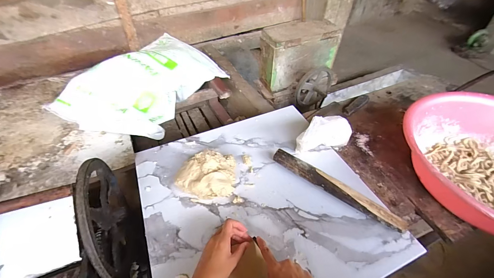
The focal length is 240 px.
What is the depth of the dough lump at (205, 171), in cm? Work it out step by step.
Endpoints: (174, 181), (236, 181)
Real size ≈ 14.1 cm
Size in pixels = 236 − 174 = 62 px
Distance = focal length × real size / size in pixels = 240 × 14.1 / 62 = 54.6 cm
